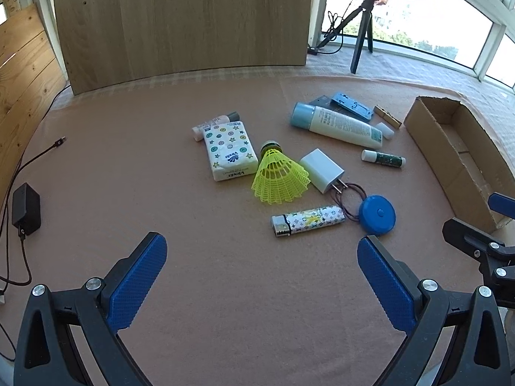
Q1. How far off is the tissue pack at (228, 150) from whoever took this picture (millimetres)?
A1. 270

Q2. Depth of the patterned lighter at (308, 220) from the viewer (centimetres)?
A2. 24.0

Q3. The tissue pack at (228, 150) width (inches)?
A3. 2.1

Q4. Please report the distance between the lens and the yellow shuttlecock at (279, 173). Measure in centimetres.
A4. 24.0

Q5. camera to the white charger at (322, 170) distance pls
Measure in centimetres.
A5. 26.7

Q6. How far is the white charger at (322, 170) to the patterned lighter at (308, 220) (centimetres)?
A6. 6.3

